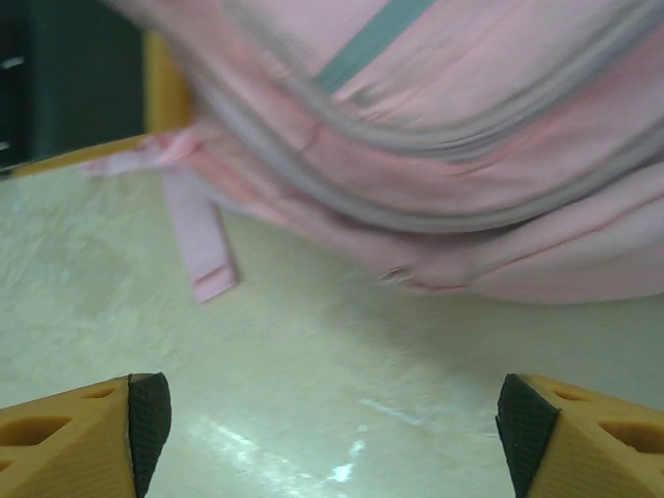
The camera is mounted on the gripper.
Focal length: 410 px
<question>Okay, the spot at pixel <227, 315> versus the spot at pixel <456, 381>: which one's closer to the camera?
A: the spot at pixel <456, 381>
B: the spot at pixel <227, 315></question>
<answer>A</answer>
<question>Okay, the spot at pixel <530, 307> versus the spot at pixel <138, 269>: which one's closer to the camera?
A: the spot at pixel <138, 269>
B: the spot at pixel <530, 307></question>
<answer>B</answer>
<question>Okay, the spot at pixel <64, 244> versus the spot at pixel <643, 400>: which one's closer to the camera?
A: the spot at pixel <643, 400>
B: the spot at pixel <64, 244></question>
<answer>A</answer>
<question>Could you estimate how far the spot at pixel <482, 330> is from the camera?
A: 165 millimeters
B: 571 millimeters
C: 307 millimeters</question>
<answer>A</answer>
